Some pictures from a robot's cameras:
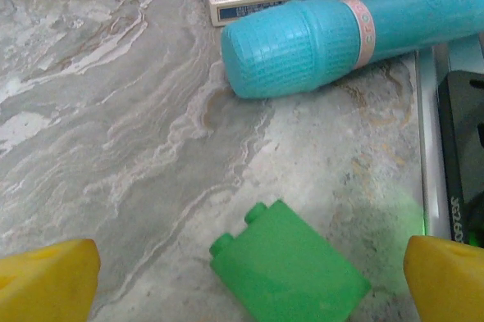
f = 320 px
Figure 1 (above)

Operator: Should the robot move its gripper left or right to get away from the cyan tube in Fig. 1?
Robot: left
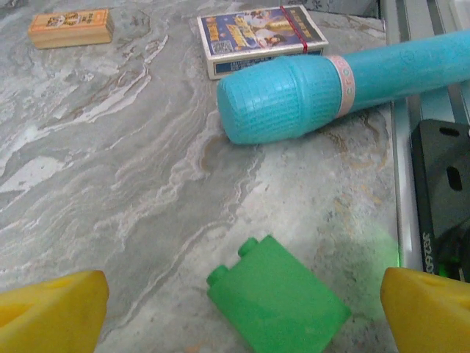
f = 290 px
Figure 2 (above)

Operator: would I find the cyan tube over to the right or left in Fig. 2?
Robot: right
